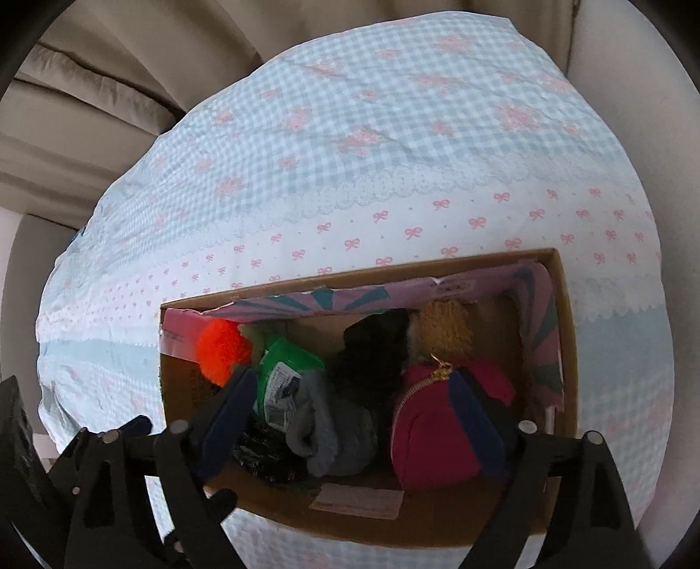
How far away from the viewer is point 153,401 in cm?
34.6

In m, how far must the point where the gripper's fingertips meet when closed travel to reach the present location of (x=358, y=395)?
0.05

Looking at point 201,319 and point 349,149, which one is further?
point 349,149

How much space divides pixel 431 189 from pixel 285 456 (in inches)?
11.08

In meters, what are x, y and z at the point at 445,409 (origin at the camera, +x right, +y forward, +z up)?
(0.049, 0.127, -0.059)

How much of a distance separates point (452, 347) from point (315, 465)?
121 millimetres

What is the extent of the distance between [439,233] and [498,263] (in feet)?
0.38

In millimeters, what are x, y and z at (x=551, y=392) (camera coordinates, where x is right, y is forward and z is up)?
(112, 113, -53)

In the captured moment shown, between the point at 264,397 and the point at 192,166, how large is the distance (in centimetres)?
44.1

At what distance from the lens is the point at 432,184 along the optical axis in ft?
0.79

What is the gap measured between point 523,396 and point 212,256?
15.44 inches

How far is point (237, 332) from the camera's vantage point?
0.732 ft

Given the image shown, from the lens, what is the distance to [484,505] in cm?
11.9

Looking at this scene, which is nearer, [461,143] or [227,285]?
[461,143]

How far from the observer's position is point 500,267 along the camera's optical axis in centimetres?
12.5

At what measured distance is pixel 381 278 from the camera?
0.465 feet

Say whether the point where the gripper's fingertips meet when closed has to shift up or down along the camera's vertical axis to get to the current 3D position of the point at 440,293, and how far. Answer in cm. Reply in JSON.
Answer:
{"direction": "up", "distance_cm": 3.9}

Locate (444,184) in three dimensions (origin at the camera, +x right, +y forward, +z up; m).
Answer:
(0.091, 0.236, 0.112)

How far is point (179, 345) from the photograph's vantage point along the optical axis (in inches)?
8.72

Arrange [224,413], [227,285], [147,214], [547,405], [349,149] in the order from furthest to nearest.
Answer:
1. [147,214]
2. [227,285]
3. [349,149]
4. [547,405]
5. [224,413]

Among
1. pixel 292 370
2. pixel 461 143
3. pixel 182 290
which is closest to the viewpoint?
pixel 292 370

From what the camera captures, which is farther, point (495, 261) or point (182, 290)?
point (182, 290)

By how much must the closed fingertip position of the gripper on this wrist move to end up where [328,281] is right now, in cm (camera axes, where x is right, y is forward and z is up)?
(-1.4, 2.1, 4.6)

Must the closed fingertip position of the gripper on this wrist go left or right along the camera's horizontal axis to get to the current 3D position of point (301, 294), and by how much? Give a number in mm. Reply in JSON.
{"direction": "left", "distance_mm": 33}

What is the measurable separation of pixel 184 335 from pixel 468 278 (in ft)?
0.82

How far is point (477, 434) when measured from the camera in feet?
0.26

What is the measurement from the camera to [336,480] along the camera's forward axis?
0.18 meters
